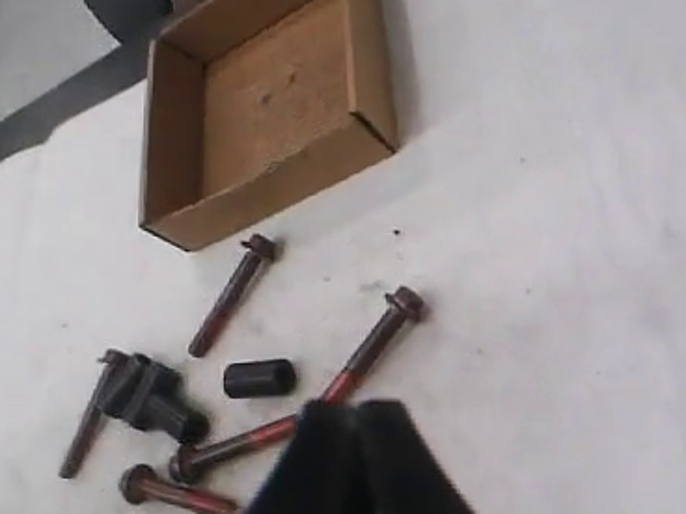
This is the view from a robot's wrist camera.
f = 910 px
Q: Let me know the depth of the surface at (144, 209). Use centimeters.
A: Close to 52.3 cm.
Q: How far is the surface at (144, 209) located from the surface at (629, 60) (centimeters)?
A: It comes to 27.6 cm.
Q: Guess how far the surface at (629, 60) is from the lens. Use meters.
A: Looks like 0.404 m.
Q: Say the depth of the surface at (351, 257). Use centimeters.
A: 45.9 cm, roughly.
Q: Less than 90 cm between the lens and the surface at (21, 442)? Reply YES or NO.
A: YES
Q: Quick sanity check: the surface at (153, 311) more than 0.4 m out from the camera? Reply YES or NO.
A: YES
